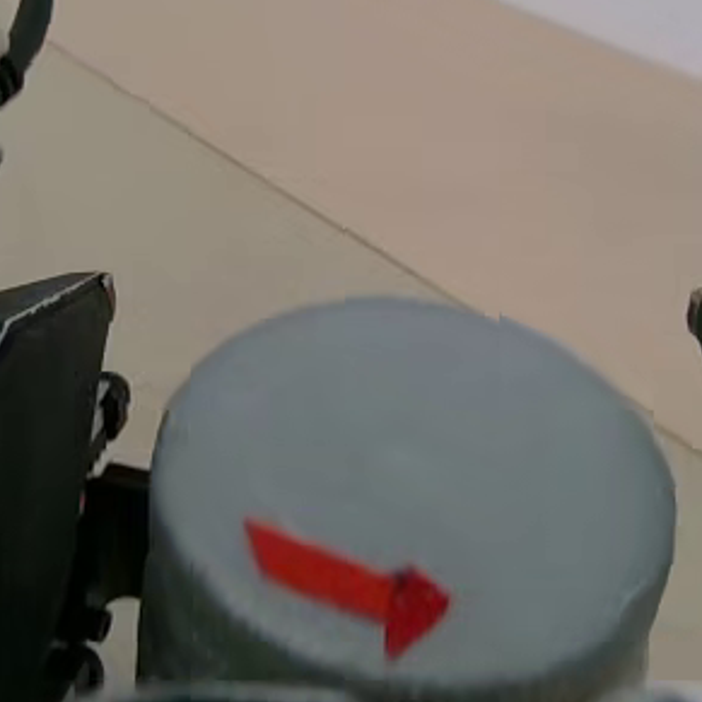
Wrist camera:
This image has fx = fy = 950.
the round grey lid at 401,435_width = 4.5 cm
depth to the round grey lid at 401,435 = 8.8 cm
